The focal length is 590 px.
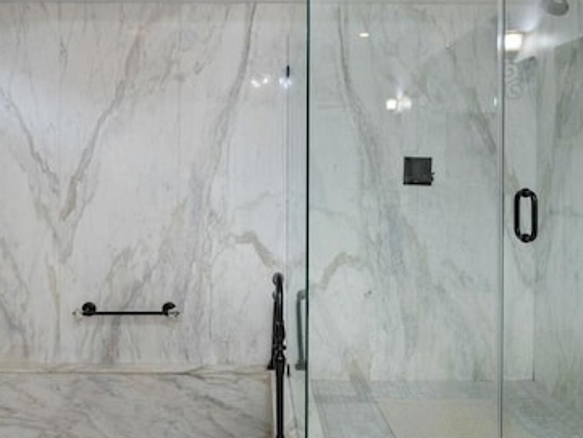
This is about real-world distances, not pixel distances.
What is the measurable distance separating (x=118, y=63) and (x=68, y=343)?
1404 mm

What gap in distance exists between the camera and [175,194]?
288 centimetres

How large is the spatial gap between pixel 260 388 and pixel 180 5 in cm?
189

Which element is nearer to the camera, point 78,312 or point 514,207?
point 514,207

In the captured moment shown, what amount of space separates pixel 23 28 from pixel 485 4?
2148 millimetres

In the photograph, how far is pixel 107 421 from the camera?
2792 millimetres

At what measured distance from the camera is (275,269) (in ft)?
9.61

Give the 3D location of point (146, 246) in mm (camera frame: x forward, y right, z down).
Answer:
(2885, -723, 134)

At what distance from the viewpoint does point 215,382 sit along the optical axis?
2.82 m

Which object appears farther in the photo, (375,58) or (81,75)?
(81,75)

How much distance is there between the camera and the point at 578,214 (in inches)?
82.7

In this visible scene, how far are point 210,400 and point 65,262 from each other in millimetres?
973

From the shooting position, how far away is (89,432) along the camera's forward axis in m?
2.78

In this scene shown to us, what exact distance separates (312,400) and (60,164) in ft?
5.67

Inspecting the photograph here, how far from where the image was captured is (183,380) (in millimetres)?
2798

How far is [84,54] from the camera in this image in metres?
2.80

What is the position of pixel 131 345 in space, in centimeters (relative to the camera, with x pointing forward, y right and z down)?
(292, -80, 62)

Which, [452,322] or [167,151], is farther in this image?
[167,151]

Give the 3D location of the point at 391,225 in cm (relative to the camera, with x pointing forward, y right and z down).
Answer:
(192, 32, 2)

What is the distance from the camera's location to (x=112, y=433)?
2.79m

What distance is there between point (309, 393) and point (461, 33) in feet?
4.18
